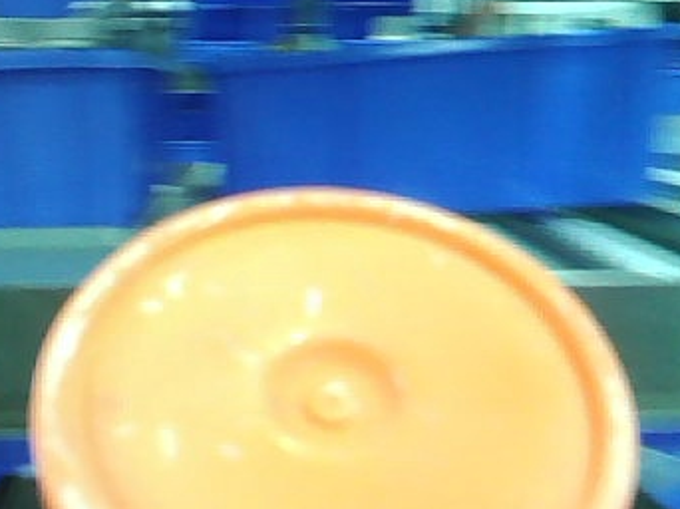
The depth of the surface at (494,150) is 94.2 cm.
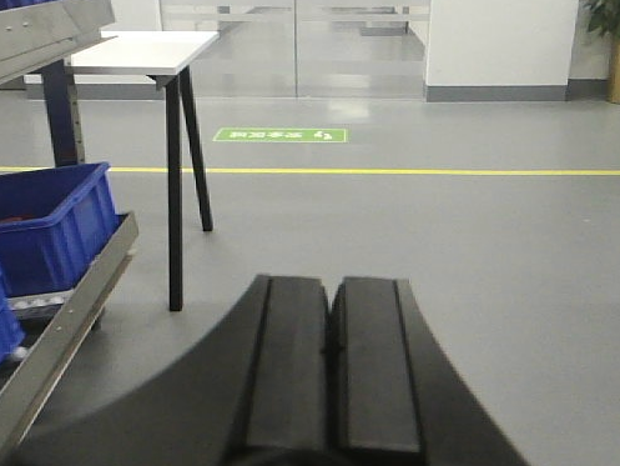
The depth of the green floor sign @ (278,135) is 338.5 cm.
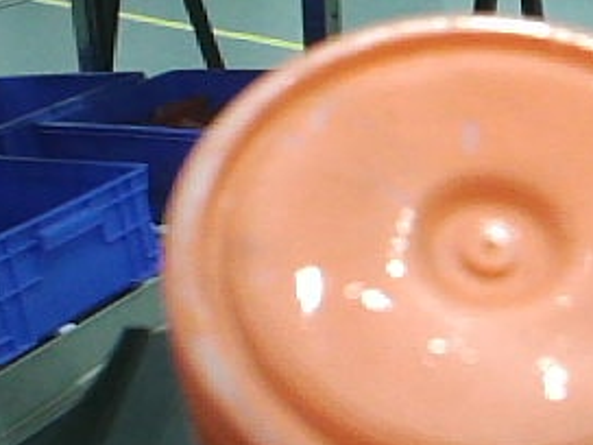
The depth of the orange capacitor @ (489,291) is 7.9 cm.
